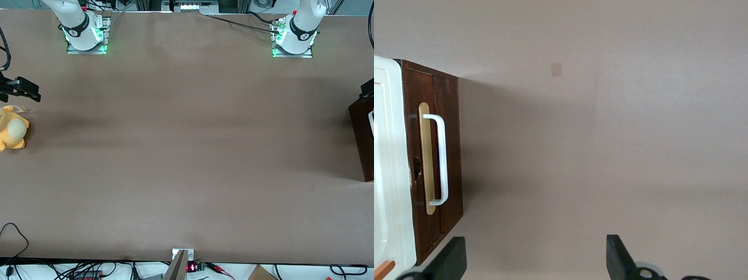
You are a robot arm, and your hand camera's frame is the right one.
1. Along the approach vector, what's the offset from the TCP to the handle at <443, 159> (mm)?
283 millimeters from the fingertips.
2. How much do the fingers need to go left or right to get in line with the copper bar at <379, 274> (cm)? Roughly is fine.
Just about 22 centimeters left.
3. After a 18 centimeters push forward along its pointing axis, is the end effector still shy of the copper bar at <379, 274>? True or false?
False
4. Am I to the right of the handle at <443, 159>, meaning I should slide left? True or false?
True
